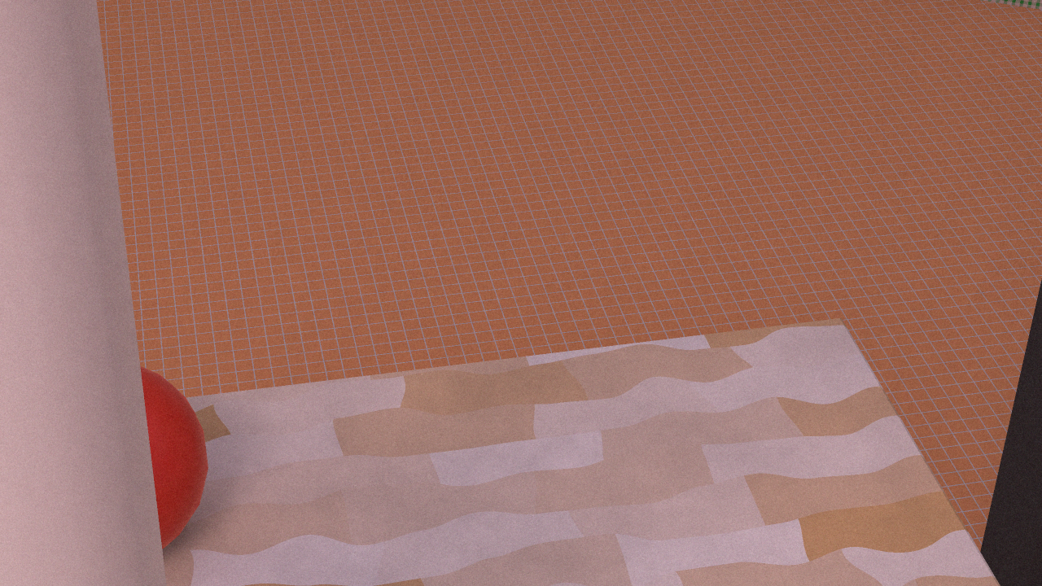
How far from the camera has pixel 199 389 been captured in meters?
1.988

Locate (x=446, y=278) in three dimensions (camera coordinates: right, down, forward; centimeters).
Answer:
(-8.9, -1.7, 216.3)

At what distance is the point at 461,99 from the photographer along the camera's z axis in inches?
98.69

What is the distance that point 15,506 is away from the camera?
1.039 ft

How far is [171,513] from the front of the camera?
2.225ft

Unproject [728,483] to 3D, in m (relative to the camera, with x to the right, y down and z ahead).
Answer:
(0.086, 0.079, 0.750)

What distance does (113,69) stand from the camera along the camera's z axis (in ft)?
8.404

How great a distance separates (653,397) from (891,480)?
4.31 inches

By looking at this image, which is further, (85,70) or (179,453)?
(179,453)

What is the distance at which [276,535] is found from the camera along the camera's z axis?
722 millimetres

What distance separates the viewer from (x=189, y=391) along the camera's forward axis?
6.512ft

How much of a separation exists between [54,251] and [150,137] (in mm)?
2168

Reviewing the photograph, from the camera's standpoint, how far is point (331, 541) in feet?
2.360

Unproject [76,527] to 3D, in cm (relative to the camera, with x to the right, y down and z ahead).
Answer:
(-8.0, 4.2, 32.7)

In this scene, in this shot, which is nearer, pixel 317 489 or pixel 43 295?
pixel 43 295

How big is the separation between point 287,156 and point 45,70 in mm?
2118

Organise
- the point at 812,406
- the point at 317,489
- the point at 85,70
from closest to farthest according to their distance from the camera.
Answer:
the point at 85,70, the point at 317,489, the point at 812,406

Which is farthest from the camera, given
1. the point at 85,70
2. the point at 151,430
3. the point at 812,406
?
the point at 812,406

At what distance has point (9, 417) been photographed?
0.306 meters

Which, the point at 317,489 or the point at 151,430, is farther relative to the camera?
the point at 317,489

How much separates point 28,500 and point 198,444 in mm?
376

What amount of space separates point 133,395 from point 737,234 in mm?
1945

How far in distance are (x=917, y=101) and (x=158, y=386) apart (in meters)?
1.981
